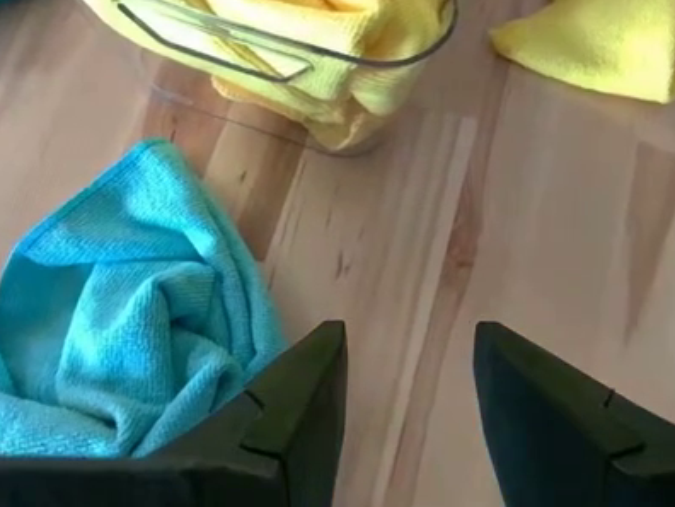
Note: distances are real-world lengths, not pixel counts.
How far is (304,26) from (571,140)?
188 mm

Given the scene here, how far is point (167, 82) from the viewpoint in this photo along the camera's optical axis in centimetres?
30.3

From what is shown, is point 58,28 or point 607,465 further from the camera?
point 58,28

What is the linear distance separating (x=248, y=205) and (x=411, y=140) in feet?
0.314

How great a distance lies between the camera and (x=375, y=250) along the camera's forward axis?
288mm

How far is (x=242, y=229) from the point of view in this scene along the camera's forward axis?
0.287 m

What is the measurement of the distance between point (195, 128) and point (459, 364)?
0.185m

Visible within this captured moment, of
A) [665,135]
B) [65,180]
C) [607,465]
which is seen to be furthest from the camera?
[665,135]

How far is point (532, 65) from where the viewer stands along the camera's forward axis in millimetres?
314

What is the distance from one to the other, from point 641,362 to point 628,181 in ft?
0.332

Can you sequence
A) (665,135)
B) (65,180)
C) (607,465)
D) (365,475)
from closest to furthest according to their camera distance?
(607,465) < (365,475) < (65,180) < (665,135)

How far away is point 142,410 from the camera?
218 mm

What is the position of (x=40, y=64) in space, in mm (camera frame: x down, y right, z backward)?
(-101, -158, -302)

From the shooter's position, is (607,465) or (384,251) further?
(384,251)

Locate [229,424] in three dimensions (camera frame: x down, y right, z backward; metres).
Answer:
(0.020, -0.013, -0.066)

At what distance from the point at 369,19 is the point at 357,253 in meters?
0.127

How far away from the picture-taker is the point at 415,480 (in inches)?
10.36

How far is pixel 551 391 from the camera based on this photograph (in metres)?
0.073

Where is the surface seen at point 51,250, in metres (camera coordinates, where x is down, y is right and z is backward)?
(-0.002, -0.127, -0.253)

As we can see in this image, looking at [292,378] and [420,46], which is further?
[420,46]

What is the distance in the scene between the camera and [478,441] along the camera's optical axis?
0.269m

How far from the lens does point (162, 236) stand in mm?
262

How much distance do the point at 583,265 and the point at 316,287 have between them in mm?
145
